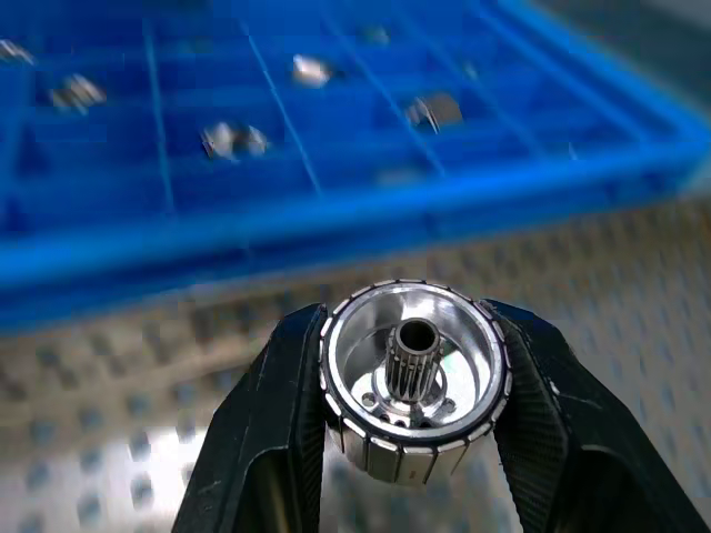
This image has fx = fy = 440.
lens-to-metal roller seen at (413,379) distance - 7.7 centimetres
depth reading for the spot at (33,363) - 14.6 centimetres
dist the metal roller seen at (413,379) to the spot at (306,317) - 2.4 centimetres
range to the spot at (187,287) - 13.8 centimetres
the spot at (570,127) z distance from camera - 23.3 centimetres
